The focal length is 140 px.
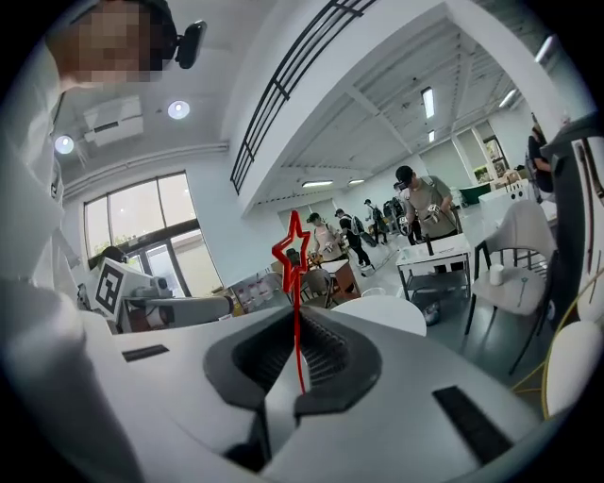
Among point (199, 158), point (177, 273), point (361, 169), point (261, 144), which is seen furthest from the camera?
point (361, 169)

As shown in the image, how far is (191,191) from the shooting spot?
3366 mm

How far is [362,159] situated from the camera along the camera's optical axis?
12.948ft

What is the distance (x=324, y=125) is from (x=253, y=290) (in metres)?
3.71

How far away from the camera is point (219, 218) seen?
12.092 feet

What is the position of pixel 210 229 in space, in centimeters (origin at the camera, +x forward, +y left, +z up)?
(352.4, 245.6, 18.7)

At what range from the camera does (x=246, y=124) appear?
105.58 inches

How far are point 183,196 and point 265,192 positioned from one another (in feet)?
8.25

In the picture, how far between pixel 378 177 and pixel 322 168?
288.0cm

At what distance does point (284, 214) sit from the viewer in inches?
190.82

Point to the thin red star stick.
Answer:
[295, 292]

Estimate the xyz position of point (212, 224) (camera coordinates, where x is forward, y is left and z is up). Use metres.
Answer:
(3.573, 2.431, 0.346)

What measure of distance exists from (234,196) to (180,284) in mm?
2927

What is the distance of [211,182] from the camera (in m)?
3.70

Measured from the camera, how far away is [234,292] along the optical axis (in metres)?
3.04

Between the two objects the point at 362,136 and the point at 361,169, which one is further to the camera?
the point at 361,169

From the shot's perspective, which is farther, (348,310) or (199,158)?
(199,158)

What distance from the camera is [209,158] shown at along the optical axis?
12.302ft
